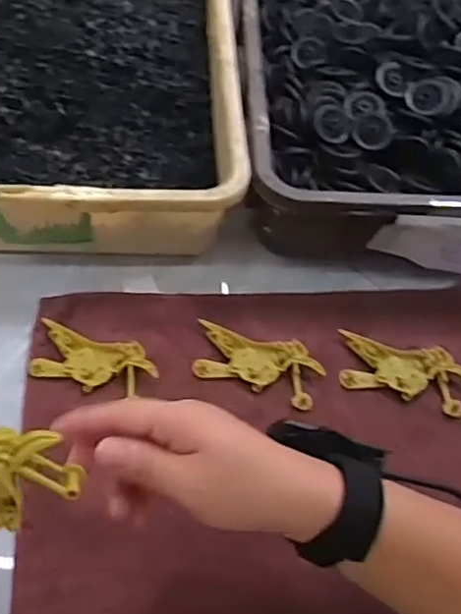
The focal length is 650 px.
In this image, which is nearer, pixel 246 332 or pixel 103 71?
pixel 246 332

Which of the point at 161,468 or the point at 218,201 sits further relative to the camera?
the point at 218,201

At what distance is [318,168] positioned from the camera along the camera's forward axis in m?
0.61

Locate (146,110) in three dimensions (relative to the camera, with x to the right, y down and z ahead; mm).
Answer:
(-86, -200, 652)

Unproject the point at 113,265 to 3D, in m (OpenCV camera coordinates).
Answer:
(-0.108, -0.038, 0.585)

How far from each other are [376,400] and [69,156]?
0.37 metres

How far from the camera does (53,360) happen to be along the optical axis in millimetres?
519

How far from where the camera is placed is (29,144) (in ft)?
2.08

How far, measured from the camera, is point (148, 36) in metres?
0.68

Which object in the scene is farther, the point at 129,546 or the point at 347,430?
the point at 347,430

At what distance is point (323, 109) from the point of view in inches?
24.16

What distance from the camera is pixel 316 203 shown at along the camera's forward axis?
0.54 metres

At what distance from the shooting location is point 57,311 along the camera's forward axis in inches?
21.39

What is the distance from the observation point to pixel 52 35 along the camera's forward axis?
25.44 inches

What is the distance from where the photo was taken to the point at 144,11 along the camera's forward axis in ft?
2.30

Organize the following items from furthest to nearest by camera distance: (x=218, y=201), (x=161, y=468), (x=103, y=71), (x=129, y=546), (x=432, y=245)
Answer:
(x=103, y=71)
(x=432, y=245)
(x=218, y=201)
(x=129, y=546)
(x=161, y=468)

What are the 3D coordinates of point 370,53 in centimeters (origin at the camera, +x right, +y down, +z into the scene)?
(14.0, -25.7, 67.2)

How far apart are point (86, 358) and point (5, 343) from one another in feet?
0.26

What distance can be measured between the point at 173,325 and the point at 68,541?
0.20 metres

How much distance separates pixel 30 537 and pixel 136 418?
16.0 cm

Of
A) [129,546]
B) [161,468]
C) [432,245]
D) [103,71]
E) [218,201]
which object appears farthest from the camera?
[103,71]

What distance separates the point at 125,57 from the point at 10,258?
0.797ft

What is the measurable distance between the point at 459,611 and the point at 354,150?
1.324 feet
